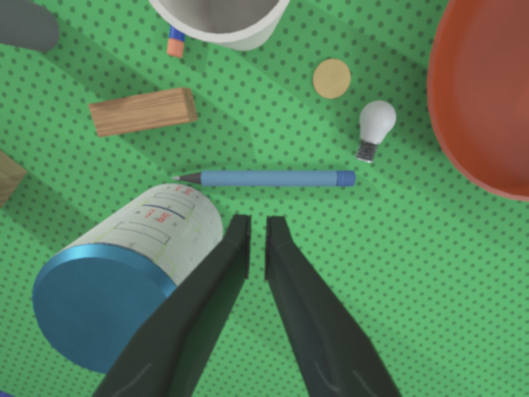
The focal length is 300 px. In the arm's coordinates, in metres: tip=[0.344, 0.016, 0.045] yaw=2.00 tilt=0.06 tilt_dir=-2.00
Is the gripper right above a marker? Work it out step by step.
Marker: pixel (271, 178)
Spot straight below the gripper: (265, 184)
Gap right in the picture ≈ 0.005 m
Gap up in the picture ≈ 0.008 m
Picture right, in the arm's axes = (cos(yaw), sin(yaw)) = (cos(2.00), sin(2.00)) = (-0.416, 0.909)
Picture up, in the arm's axes = (-sin(yaw), cos(yaw)) = (-0.909, -0.416)
Move = gap right · picture right + gap up · picture up = 0.005 · (-0.416, 0.909) + 0.008 · (-0.909, -0.416) = (-0.009, 0.001) m
Target = tip + move = (0.344, 0.016) + (-0.009, 0.001) = (0.335, 0.017) m
Distance to move = √((-0.009)² + 0.001²) = 0.009 m
Lined up (within 0.02 m)? 0.009 < 0.02, so yes
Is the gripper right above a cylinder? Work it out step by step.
Cylinder: pixel (27, 26)
Spot straight below the gripper: (265, 184)
Gap right in the picture ≈ -0.143 m
Gap up in the picture ≈ 0.095 m
Picture right, in the arm's axes = (cos(yaw), sin(yaw)) = (cos(2.00), sin(2.00)) = (-0.416, 0.909)
Picture up, in the arm's axes = (-sin(yaw), cos(yaw)) = (-0.909, -0.416)
Move = gap right · picture right + gap up · picture up = -0.143 · (-0.416, 0.909) + 0.095 · (-0.909, -0.416) = (-0.027, -0.170) m
Target = tip + move = (0.344, 0.016) + (-0.027, -0.170) = (0.317, -0.154) m
Distance to move = √((-0.027)² + (-0.170)²) = 0.172 m
Lined up (within 0.02 m)? 0.172 ≥ 0.02, so no
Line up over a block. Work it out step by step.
Block: pixel (144, 112)
Spot straight below the gripper: (265, 184)
Gap right in the picture ≈ -0.080 m
Gap up in the picture ≈ 0.050 m
Picture right, in the arm's axes = (cos(yaw), sin(yaw)) = (cos(2.00), sin(2.00)) = (-0.416, 0.909)
Picture up, in the arm's axes = (-sin(yaw), cos(yaw)) = (-0.909, -0.416)
Move = gap right · picture right + gap up · picture up = -0.080 · (-0.416, 0.909) + 0.050 · (-0.909, -0.416) = (-0.012, -0.094) m
Target = tip + move = (0.344, 0.016) + (-0.012, -0.094) = (0.332, -0.078) m
Distance to move = √((-0.012)² + (-0.094)²) = 0.095 m
Lined up before the move (within 0.02 m)? 0.095 ≥ 0.02, so no
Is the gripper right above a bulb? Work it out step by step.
Bulb: pixel (374, 128)
Spot straight below the gripper: (265, 184)
Gap right in the picture ≈ 0.069 m
Gap up in the picture ≈ 0.047 m
Picture right, in the arm's axes = (cos(yaw), sin(yaw)) = (cos(2.00), sin(2.00)) = (-0.416, 0.909)
Picture up, in the arm's axes = (-sin(yaw), cos(yaw)) = (-0.909, -0.416)
Move = gap right · picture right + gap up · picture up = 0.069 · (-0.416, 0.909) + 0.047 · (-0.909, -0.416) = (-0.071, 0.043) m
Target = tip + move = (0.344, 0.016) + (-0.071, 0.043) = (0.273, 0.059) m
Distance to move = √((-0.071)² + 0.043²) = 0.083 m
Lined up (within 0.02 m)? 0.083 ≥ 0.02, so no
